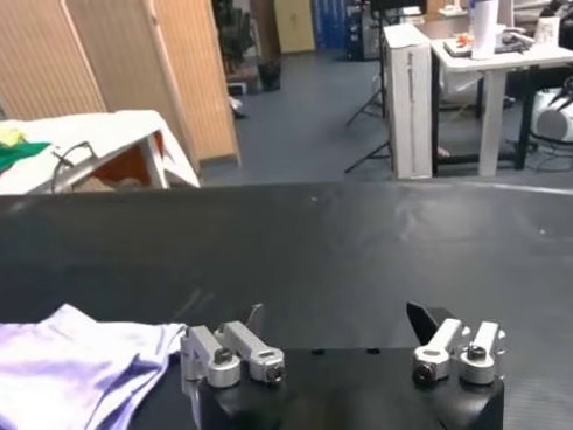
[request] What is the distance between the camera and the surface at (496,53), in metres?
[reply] Roughly 1.206 m.
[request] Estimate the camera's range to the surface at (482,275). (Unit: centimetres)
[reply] It's about 34.4 cm away.
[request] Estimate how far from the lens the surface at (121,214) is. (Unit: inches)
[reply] I'd say 22.2 in.
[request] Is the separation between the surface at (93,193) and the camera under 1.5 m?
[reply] Yep.
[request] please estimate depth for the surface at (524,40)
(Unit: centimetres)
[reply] Around 117.7 cm.
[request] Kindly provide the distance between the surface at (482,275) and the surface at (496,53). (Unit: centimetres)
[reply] ~115.8 cm
